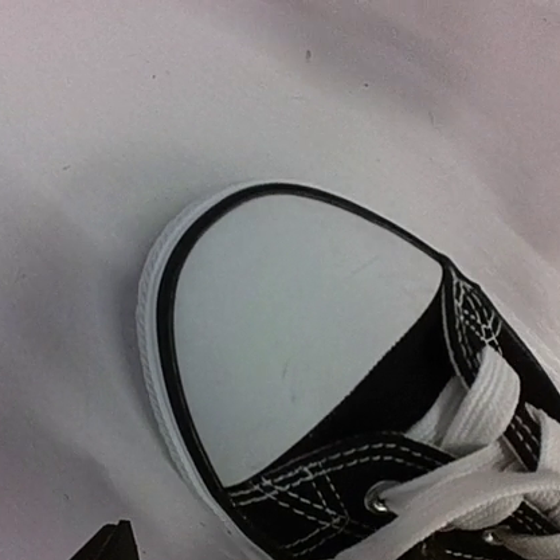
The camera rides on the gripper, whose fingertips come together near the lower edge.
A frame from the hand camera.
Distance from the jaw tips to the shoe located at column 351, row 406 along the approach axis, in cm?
1.0 centimeters
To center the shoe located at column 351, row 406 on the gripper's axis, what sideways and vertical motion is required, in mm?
Right by 17 millimeters and up by 32 millimeters
